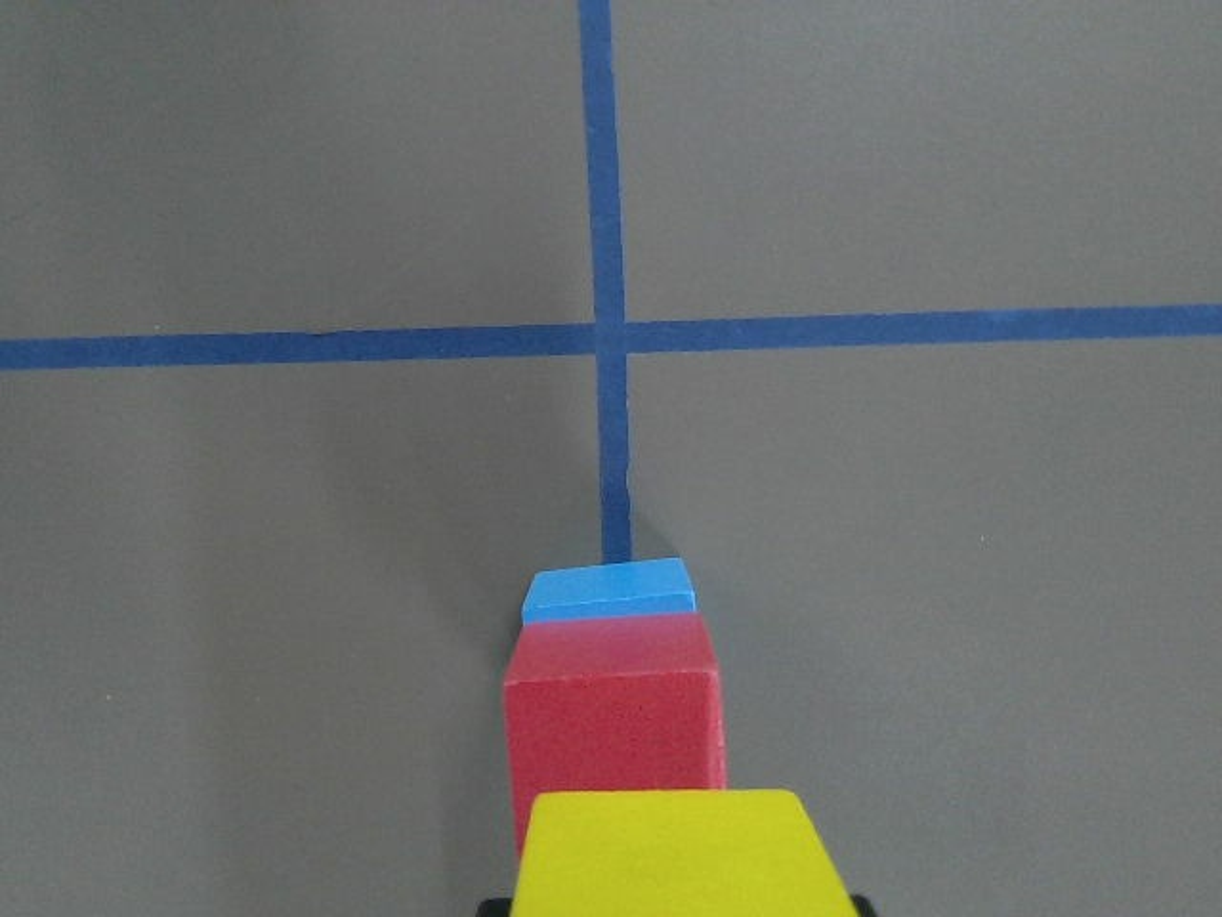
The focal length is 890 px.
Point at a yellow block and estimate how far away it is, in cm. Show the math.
Pixel: (684, 856)
Edge pixels: (524, 853), (827, 853)
Size in pixels = 827 - 524 = 303 px
Real size ≈ 4.8 cm
Depth = focal length · real size / size in pixels = 890 · 4.8 / 303 = 14.1 cm
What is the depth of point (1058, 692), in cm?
29.3
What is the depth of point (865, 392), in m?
0.284
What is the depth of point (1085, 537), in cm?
28.8
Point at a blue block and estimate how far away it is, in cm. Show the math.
Pixel: (606, 591)
Edge pixels: (526, 598), (691, 584)
Size in pixels = √((691 - 526)² + (598 - 584)²) = 166 px
Real size ≈ 4.8 cm
Depth = focal length · real size / size in pixels = 890 · 4.8 / 166 = 25.7 cm
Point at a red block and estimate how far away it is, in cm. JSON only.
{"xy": [615, 734], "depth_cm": 20.9}
